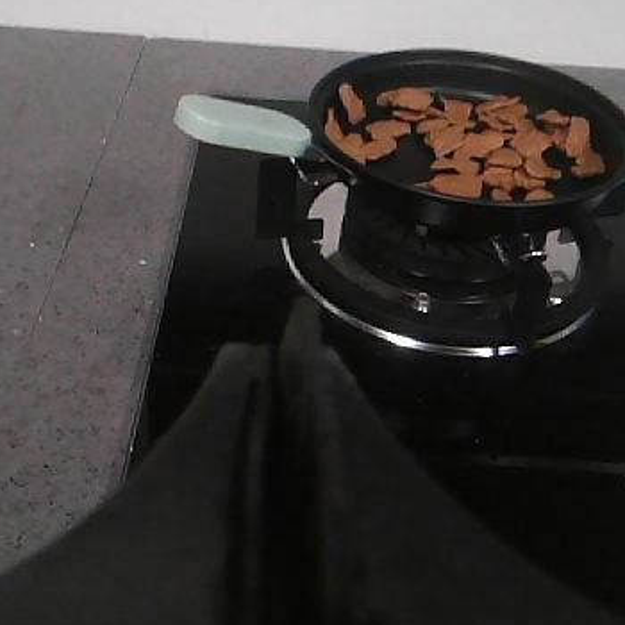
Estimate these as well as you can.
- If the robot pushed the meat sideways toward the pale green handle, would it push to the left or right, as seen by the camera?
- left
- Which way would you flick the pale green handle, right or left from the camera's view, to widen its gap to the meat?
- left
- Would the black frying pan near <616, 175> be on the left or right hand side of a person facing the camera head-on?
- left
